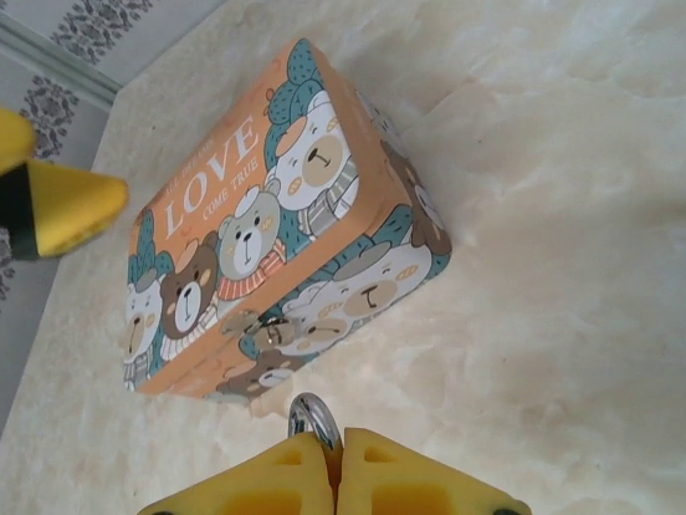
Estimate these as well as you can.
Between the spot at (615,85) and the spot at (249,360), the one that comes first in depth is the spot at (615,85).
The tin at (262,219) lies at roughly 218 mm from the camera.
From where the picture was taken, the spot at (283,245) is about 200 mm away.
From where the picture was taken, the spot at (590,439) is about 168 mm away.
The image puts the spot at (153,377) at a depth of 239 mm.
